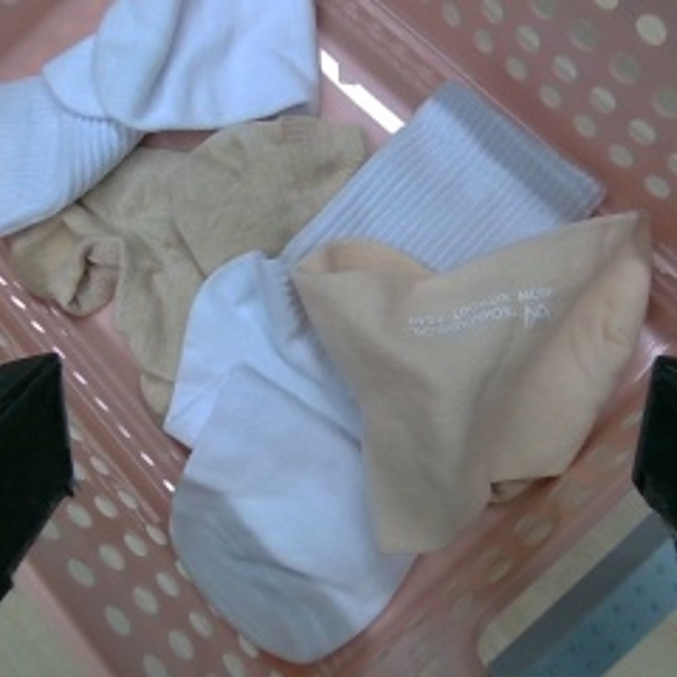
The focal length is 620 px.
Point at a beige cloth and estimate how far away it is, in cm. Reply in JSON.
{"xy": [480, 351], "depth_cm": 16.4}
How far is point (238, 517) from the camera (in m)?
0.205
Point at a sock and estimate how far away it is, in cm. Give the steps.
Position in the image: (204, 63)
Edge pixels: (94, 64), (317, 64)
Apparent size = 317 - 94 = 223 px
True size ~ 8.1 cm
Distance = focal length * true size / apparent size = 620 * 8.1 / 223 = 22.5 cm
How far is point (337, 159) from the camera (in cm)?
21.4
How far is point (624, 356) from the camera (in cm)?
18.6
